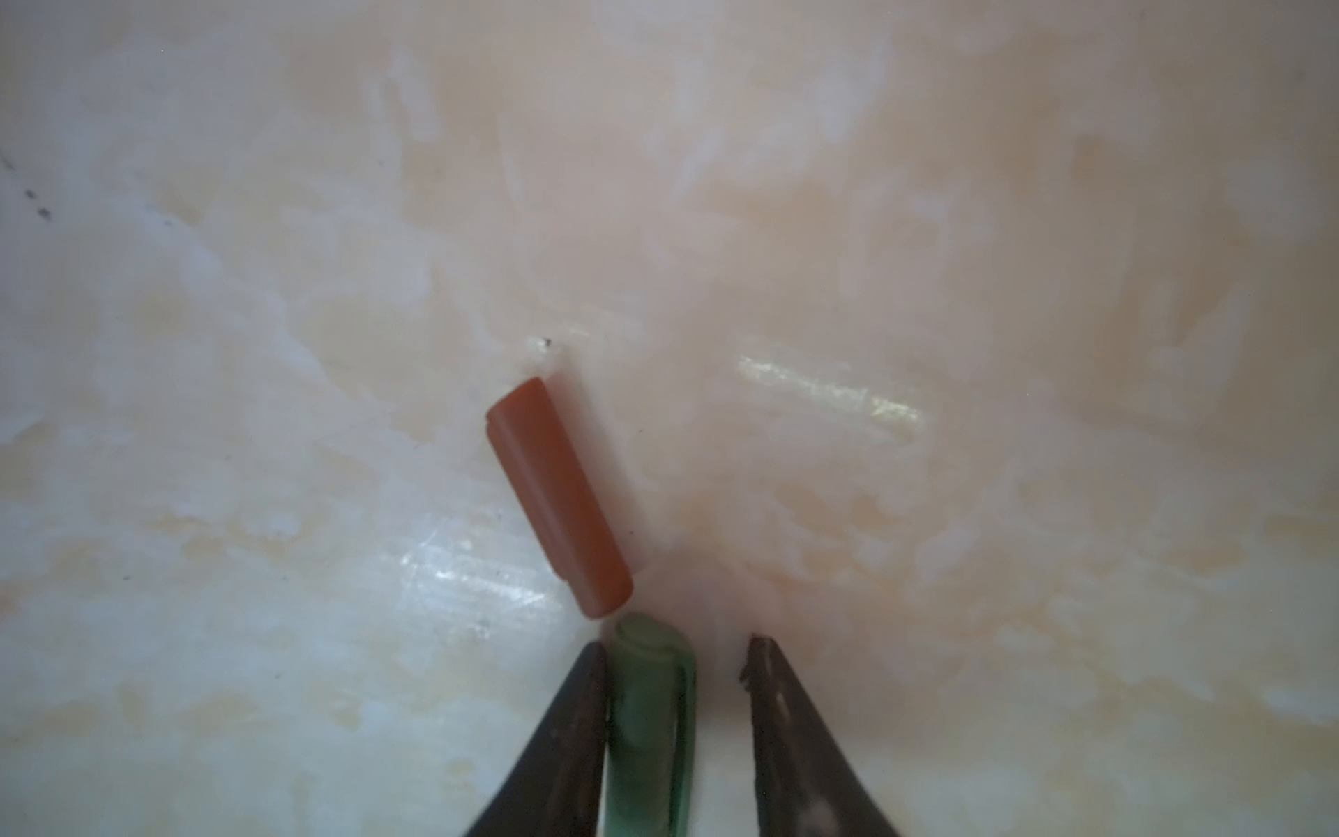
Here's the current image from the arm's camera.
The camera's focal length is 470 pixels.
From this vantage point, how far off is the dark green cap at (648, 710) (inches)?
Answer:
Approximately 3.6 in.
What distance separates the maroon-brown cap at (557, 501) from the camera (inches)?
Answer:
Approximately 3.4 in.
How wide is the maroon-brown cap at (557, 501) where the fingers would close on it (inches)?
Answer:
Approximately 0.5 in.
